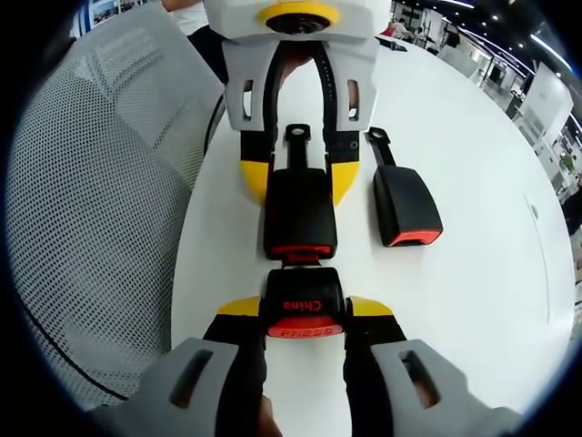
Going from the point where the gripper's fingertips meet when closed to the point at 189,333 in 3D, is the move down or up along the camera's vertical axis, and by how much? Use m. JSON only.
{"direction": "down", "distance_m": 0.029}

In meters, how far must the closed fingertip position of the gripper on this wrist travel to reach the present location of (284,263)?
0.034

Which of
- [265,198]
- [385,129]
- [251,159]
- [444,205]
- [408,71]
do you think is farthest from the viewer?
[408,71]

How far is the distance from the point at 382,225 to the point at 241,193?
0.131 m

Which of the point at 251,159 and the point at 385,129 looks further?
the point at 385,129

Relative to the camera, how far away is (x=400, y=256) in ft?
0.488

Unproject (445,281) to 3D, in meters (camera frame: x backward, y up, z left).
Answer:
(-0.135, -0.059, -0.140)

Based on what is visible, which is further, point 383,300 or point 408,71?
point 408,71

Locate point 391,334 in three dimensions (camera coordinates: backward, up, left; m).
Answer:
(-0.066, -0.050, -0.041)

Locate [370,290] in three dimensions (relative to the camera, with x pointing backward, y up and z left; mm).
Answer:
(-136, -56, -57)

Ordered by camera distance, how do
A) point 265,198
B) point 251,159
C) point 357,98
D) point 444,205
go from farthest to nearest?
point 444,205 > point 265,198 > point 251,159 > point 357,98

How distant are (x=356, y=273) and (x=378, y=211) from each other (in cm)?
5.9

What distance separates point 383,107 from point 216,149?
26.4 centimetres

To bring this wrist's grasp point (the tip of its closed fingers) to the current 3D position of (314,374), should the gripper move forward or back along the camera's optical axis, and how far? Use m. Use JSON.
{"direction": "back", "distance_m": 0.021}

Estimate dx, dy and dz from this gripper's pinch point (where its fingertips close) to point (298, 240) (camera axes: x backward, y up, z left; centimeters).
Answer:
(-0.1, 4.7, 0.3)

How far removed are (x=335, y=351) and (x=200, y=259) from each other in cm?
13.0

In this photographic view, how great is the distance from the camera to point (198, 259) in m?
0.146

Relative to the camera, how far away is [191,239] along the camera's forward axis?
15.4 cm

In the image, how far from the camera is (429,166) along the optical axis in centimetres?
20.3

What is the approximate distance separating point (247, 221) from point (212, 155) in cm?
10.5

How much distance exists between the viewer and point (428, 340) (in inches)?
4.36

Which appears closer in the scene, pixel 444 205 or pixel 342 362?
pixel 342 362

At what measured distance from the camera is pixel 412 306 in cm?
12.7

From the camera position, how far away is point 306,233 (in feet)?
0.424

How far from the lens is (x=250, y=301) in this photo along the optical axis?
9.9cm

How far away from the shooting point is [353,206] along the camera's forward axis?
6.76 inches

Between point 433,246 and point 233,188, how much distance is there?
0.205 m
